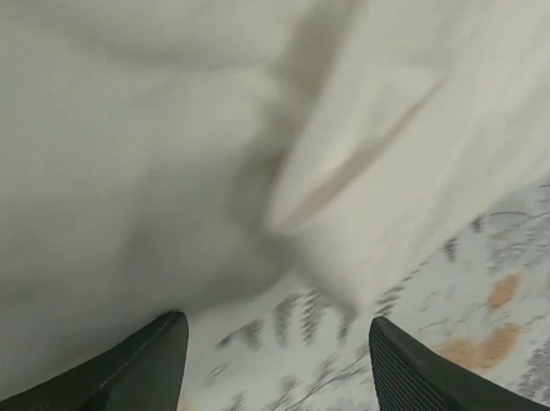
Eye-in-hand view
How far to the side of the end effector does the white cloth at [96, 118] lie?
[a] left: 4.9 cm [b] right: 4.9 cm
[a] left: 4.9 cm
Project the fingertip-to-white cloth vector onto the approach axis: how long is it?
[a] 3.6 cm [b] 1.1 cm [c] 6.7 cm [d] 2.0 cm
[a] 3.6 cm
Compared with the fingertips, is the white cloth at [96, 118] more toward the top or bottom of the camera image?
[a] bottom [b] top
[b] top
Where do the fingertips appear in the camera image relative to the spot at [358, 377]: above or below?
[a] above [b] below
[a] above
